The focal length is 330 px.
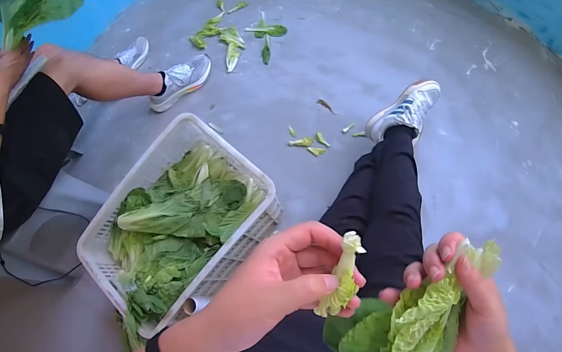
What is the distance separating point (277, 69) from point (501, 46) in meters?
1.064

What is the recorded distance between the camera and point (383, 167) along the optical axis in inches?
34.18

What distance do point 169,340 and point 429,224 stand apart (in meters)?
0.978

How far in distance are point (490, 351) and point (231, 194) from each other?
0.749 m

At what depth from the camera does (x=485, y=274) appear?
23.9cm

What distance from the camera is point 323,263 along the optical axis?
11.35 inches

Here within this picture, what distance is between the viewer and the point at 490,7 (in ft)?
4.210

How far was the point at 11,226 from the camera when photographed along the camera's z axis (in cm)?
70.8

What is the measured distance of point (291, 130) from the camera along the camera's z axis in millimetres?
1167

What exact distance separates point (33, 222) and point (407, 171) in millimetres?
1065

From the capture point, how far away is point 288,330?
1.550ft

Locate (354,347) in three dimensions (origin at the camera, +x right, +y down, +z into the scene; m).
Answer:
(0.073, 0.172, 0.297)

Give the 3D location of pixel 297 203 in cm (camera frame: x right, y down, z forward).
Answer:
(5.5, 9.1, 109.3)

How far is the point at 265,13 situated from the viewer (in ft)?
4.382

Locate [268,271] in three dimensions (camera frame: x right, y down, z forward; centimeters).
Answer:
(-1.1, 7.8, 26.6)

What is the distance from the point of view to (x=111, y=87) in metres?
0.891

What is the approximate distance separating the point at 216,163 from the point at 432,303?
31.85 inches
